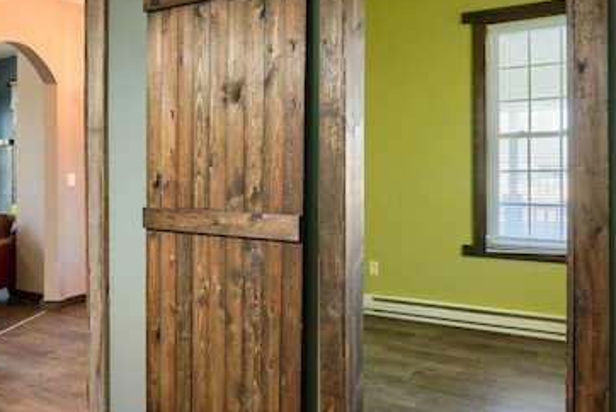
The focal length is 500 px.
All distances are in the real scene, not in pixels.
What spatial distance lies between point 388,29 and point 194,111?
9.74 feet

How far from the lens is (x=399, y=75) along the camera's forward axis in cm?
448

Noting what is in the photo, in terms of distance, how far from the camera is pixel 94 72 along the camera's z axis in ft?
8.00

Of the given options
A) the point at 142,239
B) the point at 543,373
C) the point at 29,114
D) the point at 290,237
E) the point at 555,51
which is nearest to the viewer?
the point at 290,237

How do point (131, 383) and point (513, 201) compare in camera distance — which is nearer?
point (131, 383)

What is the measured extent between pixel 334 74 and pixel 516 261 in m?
2.81

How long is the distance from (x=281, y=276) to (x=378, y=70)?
3198 millimetres

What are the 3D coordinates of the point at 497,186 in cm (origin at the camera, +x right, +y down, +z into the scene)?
(161, -17, 408)

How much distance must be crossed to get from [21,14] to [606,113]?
4788 millimetres

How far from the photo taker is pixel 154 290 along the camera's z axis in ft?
7.45

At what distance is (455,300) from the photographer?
422 cm

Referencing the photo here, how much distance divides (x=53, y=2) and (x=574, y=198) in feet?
16.5

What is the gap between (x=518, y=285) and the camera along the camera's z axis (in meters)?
3.89

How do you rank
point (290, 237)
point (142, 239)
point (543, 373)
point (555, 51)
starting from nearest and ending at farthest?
1. point (290, 237)
2. point (142, 239)
3. point (543, 373)
4. point (555, 51)

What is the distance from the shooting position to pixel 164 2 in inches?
86.0

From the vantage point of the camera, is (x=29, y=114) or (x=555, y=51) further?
(x=29, y=114)

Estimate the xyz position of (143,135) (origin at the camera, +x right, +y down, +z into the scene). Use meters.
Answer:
(-0.72, -0.32, 2.33)

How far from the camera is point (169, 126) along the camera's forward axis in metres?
2.19

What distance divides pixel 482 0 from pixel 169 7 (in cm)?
288

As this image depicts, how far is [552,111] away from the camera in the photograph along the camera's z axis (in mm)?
3817

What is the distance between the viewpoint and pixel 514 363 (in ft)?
10.7

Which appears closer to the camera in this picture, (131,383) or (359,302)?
(359,302)

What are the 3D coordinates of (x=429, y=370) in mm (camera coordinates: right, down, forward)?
(802, 1062, 3230)
